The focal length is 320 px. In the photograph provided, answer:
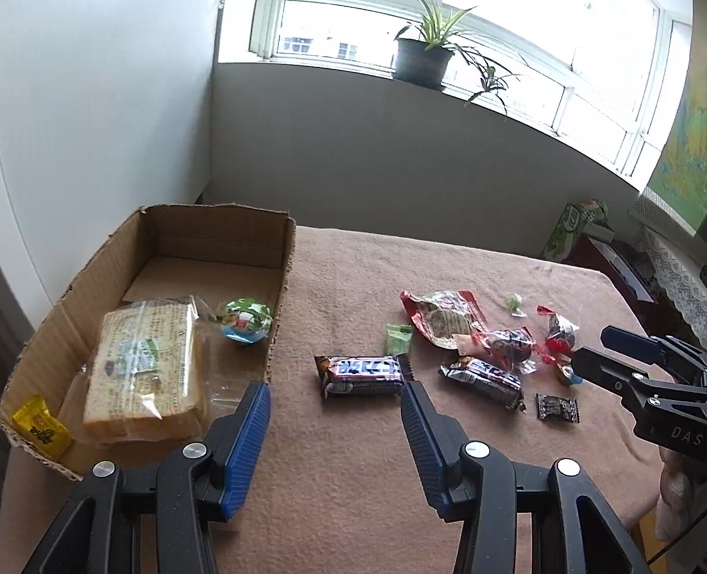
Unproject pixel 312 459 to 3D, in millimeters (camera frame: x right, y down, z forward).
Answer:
(-26, 113, 188)

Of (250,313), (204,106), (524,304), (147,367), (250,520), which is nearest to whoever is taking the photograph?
(250,520)

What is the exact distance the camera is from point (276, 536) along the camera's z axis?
0.468ft

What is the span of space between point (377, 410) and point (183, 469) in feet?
0.59

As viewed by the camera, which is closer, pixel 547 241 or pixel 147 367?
pixel 147 367

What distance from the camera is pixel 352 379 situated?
223 millimetres

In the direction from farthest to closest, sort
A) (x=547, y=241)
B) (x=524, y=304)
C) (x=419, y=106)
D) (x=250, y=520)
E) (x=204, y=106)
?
(x=547, y=241), (x=419, y=106), (x=204, y=106), (x=524, y=304), (x=250, y=520)

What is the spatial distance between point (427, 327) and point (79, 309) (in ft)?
1.01

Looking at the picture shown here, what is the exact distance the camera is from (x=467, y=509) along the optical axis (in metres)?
0.06

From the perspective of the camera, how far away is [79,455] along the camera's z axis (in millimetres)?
133

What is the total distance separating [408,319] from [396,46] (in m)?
0.73

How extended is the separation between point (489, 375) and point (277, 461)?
184 millimetres

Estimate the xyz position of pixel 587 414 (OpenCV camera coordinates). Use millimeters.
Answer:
(250, 129, 253)

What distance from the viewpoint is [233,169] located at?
0.76m

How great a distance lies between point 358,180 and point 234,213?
58.4 cm

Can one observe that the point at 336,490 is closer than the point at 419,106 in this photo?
Yes

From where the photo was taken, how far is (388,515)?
16.6cm

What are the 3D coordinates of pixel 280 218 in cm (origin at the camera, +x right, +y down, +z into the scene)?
(-6.9, -6.6, 29.6)

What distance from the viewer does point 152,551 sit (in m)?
0.11

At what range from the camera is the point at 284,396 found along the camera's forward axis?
0.22 meters

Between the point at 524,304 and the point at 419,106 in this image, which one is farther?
the point at 419,106

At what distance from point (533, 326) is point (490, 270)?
10.6 cm

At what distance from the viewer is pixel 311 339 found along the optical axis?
269 millimetres
